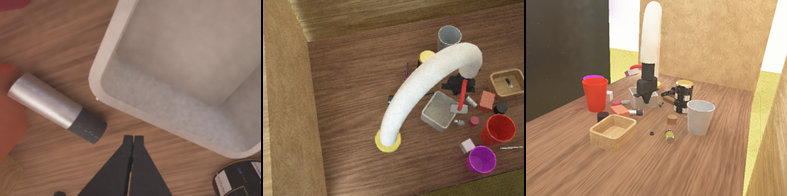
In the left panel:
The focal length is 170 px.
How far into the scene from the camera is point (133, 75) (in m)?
0.113

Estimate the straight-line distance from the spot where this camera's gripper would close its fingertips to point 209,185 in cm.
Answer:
14.2

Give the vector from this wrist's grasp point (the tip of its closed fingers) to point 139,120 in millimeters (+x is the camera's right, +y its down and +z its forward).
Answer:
(6, -11, 36)

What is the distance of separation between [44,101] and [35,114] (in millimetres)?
42

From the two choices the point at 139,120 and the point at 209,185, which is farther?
the point at 209,185

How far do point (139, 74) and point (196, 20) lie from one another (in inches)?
1.92

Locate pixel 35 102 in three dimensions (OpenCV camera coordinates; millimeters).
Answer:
(-65, 3, 127)

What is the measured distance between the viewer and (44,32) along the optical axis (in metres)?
0.121

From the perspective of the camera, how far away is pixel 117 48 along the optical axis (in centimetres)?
11.9

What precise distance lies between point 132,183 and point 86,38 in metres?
0.094

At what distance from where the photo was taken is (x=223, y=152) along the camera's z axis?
0.320 feet

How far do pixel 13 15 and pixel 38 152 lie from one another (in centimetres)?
13.0

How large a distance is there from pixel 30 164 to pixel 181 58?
19.2 centimetres

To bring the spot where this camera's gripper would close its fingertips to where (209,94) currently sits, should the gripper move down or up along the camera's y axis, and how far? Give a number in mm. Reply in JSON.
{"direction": "up", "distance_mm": 34}

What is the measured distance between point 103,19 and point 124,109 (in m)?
0.063

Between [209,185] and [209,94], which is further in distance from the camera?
[209,185]

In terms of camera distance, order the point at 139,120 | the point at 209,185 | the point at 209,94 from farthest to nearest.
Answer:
the point at 209,185 > the point at 139,120 > the point at 209,94

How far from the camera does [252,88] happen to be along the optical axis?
0.365 feet

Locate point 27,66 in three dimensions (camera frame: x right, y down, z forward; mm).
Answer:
(-74, -23, 136)

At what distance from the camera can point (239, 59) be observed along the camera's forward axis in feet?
0.373

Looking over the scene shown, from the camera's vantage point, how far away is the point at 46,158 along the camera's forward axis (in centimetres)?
19.3

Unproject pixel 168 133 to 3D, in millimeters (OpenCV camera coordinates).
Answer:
(36, 33, 160)

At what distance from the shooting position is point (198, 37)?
109mm

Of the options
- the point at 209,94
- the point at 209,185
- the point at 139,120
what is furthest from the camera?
the point at 209,185

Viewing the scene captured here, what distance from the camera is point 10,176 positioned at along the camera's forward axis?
189mm
